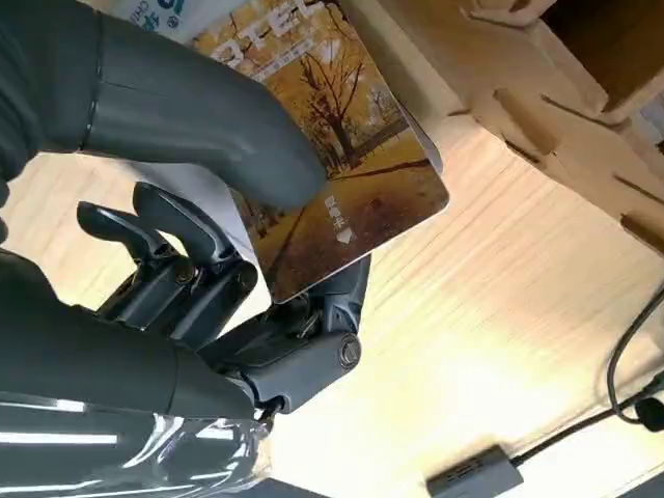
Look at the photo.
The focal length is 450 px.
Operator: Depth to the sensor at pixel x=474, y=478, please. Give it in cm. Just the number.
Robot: 36.1
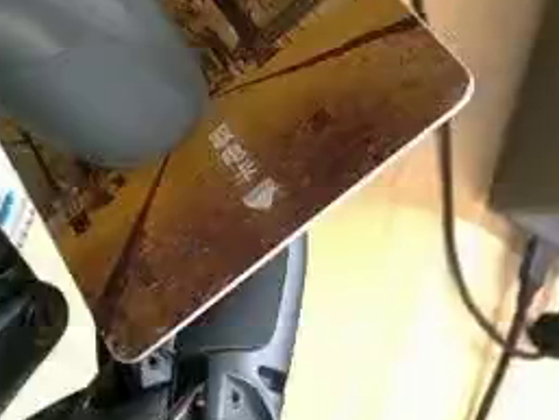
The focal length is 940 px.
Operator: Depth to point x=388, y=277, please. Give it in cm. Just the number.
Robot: 43.0
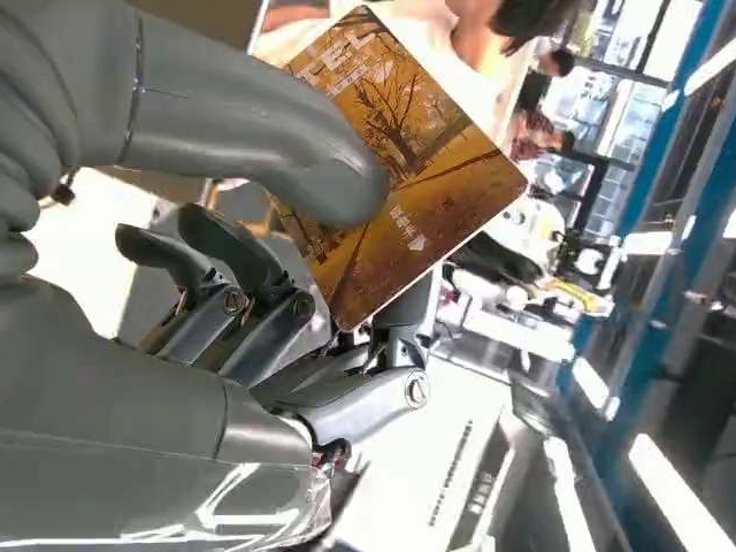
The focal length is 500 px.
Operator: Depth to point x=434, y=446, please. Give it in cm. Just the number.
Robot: 511.2
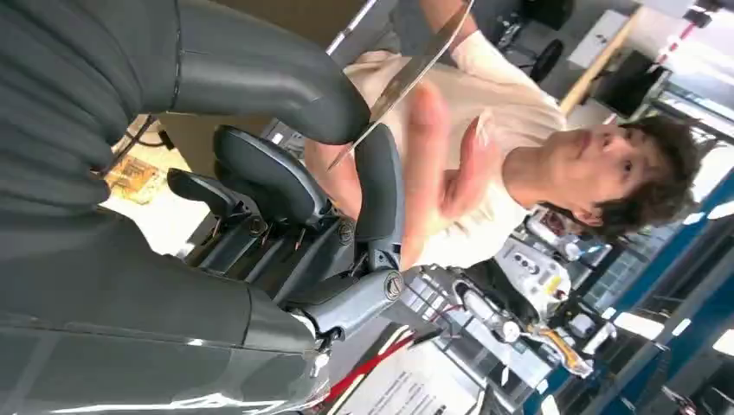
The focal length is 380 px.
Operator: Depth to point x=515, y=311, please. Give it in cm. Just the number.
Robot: 163.1
